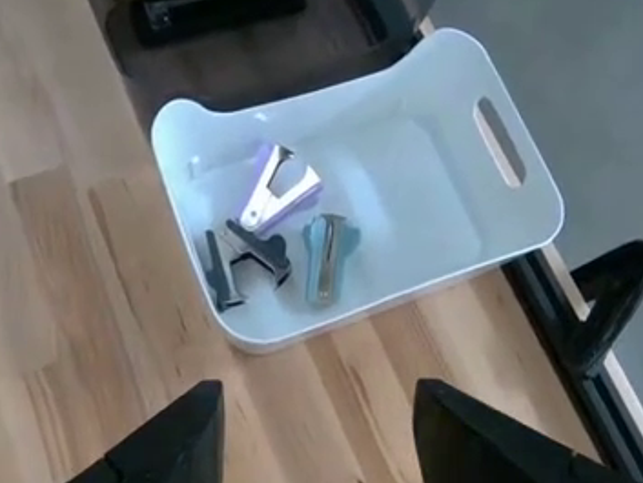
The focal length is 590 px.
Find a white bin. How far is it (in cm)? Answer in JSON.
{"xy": [452, 210], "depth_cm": 39.0}
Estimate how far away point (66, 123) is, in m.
0.386
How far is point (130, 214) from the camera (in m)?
0.375
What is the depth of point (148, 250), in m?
0.370
